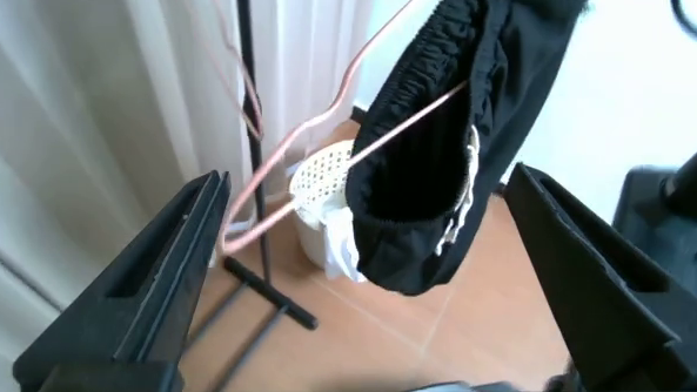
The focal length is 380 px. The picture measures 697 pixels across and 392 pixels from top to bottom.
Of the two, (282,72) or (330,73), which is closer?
(282,72)

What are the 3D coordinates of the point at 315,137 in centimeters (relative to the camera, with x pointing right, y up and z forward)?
(-14.7, 25.9, 171.9)

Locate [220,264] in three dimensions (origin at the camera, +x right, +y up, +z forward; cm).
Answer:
(-46.4, -25.0, 138.2)

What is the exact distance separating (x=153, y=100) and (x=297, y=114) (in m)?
0.67

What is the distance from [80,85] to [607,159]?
1.63m

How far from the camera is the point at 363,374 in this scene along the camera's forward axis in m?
1.21

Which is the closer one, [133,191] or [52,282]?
[52,282]

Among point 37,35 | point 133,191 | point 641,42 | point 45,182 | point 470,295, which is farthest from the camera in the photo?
point 470,295

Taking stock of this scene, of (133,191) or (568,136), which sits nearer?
(133,191)

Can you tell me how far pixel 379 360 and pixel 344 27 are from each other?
1.16m

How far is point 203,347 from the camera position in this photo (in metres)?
1.20

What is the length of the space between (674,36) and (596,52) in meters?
0.18

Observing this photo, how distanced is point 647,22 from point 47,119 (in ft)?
4.95

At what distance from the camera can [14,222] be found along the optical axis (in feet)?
2.25

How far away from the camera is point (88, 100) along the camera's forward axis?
0.73 metres

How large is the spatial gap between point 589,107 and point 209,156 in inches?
50.88

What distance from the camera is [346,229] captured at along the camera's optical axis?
3.666 feet

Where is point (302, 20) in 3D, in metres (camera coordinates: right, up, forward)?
(-0.136, 0.521, 1.139)

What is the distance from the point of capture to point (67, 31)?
62.1 centimetres

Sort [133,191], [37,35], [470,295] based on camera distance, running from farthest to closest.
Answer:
[470,295] → [133,191] → [37,35]

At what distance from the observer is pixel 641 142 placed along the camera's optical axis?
1.34 metres

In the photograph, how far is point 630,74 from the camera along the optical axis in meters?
1.23

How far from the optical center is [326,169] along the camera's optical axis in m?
1.44
